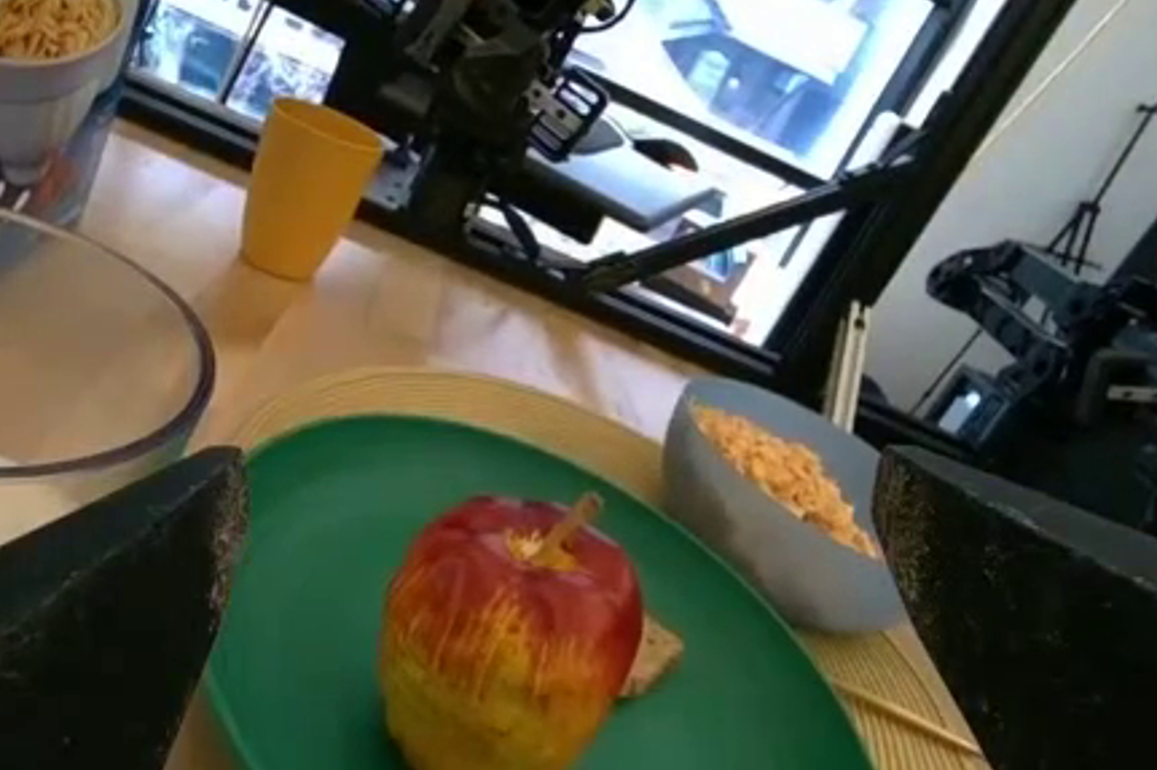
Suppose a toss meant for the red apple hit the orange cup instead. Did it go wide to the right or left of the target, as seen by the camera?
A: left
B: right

A: left

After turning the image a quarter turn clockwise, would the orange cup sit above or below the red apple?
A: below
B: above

B: above

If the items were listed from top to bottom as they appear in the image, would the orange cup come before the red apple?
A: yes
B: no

A: yes

